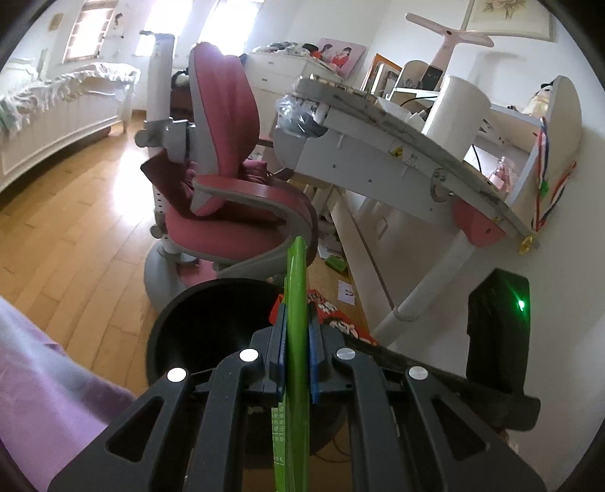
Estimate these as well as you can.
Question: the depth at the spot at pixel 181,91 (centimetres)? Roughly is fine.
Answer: 181 cm

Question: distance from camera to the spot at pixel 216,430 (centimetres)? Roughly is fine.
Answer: 4 cm

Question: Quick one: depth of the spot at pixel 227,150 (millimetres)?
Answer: 375 mm

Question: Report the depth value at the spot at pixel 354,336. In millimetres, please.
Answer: 151 mm

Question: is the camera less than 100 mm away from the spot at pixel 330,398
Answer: yes

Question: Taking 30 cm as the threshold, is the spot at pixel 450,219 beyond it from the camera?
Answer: yes

